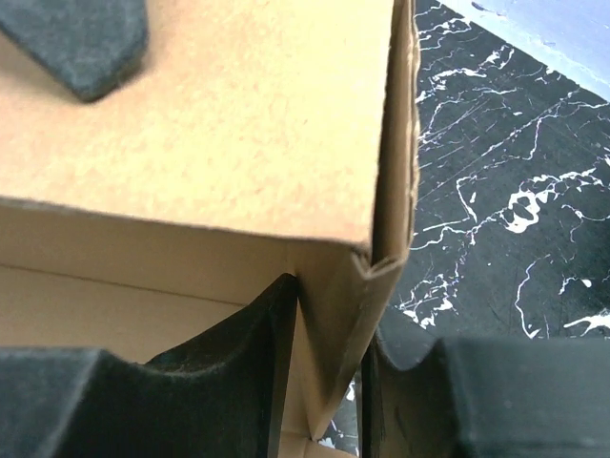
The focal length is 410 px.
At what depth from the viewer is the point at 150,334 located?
0.753ft

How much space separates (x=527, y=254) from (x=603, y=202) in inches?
3.46

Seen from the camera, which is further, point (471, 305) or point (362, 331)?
point (471, 305)

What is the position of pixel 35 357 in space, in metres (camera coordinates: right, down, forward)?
(-0.022, 0.010, 0.035)

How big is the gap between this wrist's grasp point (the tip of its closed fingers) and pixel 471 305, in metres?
0.130

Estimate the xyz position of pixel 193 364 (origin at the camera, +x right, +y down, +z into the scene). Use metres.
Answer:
(-0.018, 0.022, 0.069)

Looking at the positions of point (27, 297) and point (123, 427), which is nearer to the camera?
point (123, 427)

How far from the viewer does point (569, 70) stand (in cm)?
37.9

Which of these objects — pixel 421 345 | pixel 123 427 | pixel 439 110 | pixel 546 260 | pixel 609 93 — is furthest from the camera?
pixel 609 93

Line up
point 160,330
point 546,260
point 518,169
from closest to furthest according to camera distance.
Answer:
point 160,330 < point 546,260 < point 518,169

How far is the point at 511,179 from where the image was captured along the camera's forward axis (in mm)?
295

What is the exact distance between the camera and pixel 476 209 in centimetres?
27.8

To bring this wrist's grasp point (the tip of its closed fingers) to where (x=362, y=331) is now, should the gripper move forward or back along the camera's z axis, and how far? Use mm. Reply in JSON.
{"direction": "back", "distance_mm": 64}

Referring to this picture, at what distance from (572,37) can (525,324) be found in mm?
311

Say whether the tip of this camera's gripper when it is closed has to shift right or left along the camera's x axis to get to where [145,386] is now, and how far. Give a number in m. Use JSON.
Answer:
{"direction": "left", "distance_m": 0.022}

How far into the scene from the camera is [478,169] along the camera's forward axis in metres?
0.300

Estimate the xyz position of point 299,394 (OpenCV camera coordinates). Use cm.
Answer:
(-0.2, 8.2, 20.4)

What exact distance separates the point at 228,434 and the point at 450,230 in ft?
0.761

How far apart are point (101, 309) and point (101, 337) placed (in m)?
0.016

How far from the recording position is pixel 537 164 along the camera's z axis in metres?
0.305

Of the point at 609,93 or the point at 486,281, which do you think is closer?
the point at 486,281

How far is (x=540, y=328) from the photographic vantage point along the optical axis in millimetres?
228

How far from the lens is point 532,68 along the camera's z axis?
37.9cm

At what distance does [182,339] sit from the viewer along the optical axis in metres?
0.227

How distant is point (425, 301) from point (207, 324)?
12.4 cm

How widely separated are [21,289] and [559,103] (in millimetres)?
427

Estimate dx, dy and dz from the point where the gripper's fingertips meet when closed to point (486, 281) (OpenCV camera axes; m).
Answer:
(0.106, 0.013, 0.096)
